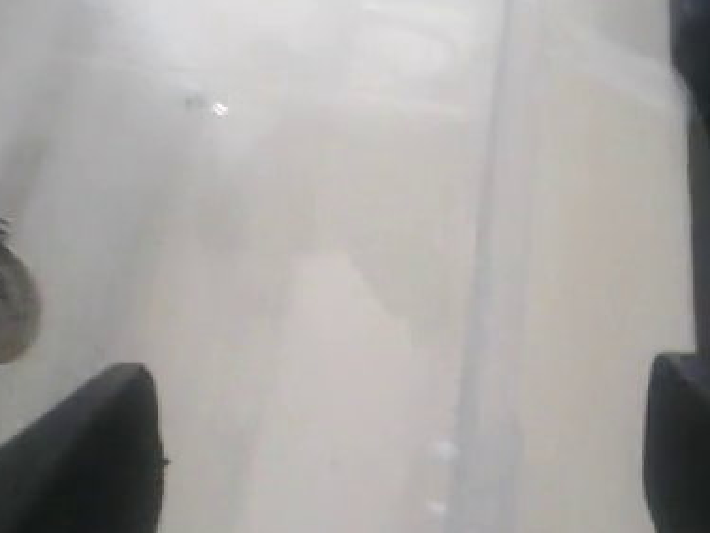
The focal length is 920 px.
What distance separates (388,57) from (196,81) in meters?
0.081

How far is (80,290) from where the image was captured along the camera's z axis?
348 mm

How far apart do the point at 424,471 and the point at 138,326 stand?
115mm

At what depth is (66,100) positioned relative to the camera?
1.281ft

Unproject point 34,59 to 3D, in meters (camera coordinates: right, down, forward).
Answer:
(-0.137, -0.089, 0.403)

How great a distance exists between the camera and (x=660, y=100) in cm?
35.6

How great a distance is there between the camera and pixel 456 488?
298 millimetres

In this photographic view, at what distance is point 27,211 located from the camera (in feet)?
1.203

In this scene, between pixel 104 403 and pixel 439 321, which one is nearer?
pixel 104 403

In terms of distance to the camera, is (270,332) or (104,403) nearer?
(104,403)

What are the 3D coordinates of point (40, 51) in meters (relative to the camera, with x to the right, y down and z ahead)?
(-0.135, -0.093, 0.405)

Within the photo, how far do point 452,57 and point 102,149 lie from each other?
0.147 meters

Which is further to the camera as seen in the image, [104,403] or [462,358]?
[462,358]

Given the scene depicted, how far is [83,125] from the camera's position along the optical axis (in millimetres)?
384

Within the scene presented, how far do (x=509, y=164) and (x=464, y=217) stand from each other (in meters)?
0.029

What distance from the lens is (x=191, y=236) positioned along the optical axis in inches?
13.93

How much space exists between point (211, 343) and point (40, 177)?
0.105 m

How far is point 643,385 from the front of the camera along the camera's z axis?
30.6cm

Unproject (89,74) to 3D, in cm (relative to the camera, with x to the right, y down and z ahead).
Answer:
(-11.2, -8.2, 39.6)

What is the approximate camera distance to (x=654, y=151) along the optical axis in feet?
1.134

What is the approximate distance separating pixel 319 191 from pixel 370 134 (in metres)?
0.032
